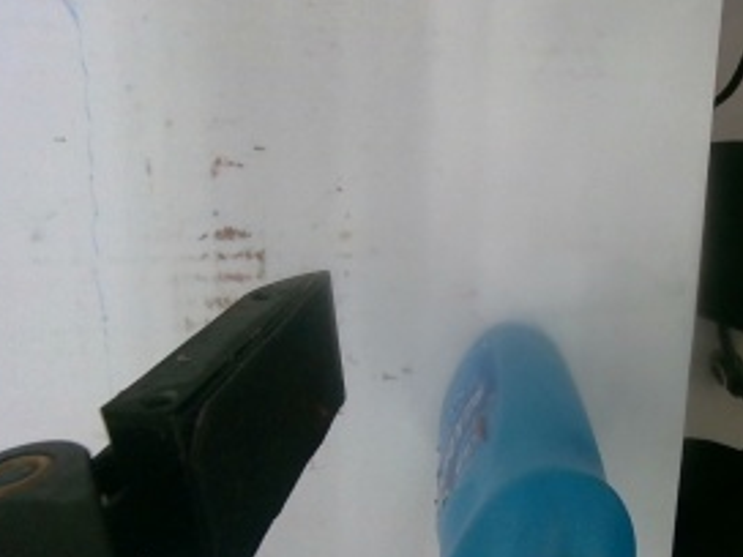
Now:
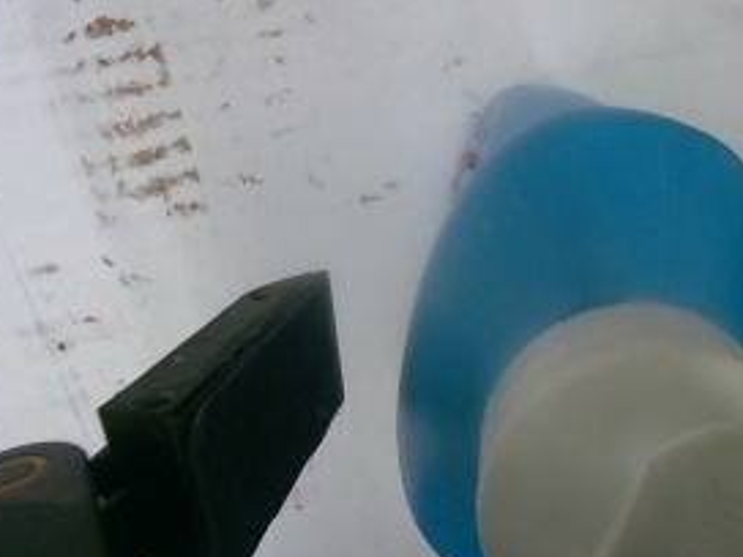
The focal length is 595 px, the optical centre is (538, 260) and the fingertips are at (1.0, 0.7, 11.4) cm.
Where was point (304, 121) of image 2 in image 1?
[354, 317]
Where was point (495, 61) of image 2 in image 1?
[498, 297]
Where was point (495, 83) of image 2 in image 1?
[496, 313]
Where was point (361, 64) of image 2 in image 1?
[404, 285]
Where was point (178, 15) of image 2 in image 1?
[283, 234]
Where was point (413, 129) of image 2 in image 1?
[432, 334]
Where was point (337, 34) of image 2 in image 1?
[391, 263]
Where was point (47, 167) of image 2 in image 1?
[158, 321]
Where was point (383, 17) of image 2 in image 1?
[426, 256]
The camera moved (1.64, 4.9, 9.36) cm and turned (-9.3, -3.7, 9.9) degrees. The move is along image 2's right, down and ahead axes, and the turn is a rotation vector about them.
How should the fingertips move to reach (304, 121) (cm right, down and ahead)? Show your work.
In image 1: (354, 317)
Lens distortion: small
With the camera's turn undone = (354, 317) rotated by (9.3, 3.7, -9.9) degrees = (400, 247)
Shift in y = 247 − 121 = 126 px
Pixels from centre = 247 − 260 = -13 px
Depth = (focal length × move down − pixels from centre × move ahead) ÷ shift = (595 × 4.9 − (-13) × 9.36) ÷ 126 = (2915.5 − (-121.68)) ÷ 126 = 3037.18 ÷ 126 = 24.1 cm
Right of the camera = (x − centre x) × depth ÷ focal length = (304 − 538) × 24.1 ÷ 595 = -9.5 cm
Down from the camera = (y − centre y) × depth ÷ focal length = (121 − 260) × 24.1 ÷ 595 = -5.6 cm
From the fingertips = (right, down, depth) − fingertips = (-9.5, -5.6, 24.1) − (1.0, 0.7, 11.4) = (-10.5, -6.3, 12.7) cm
If I closed now, would that point be between the fingertips? no
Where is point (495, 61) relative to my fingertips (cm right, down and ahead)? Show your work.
In image 1: (498, 297)
Lens distortion: small
With the camera's turn undone = (498, 297) rotated by (9.3, 3.7, -9.9) degrees = (535, 204)
Shift in y = 204 − 61 = 143 px
Pixels from centre = 204 − 260 = -56 px
Depth = (focal length × move down − pixels from centre × move ahead) ÷ shift = (595 × 4.9 − (-56) × 9.36) ÷ 143 = (2915.5 − (-524.16)) ÷ 143 = 3439.66 ÷ 143 = 24.1 cm
Right of the camera = (x − centre x) × depth ÷ focal length = (495 − 538) × 24.1 ÷ 595 = -1.7 cm
Down from the camera = (y − centre y) × depth ÷ focal length = (61 − 260) × 24.1 ÷ 595 = -8.1 cm
From the fingertips = (right, down, depth) − fingertips = (-1.7, -8.1, 24.1) − (1.0, 0.7, 11.4) = (-2.7, -8.8, 12.7) cm
If I closed now, would that point be between the fingertips? no
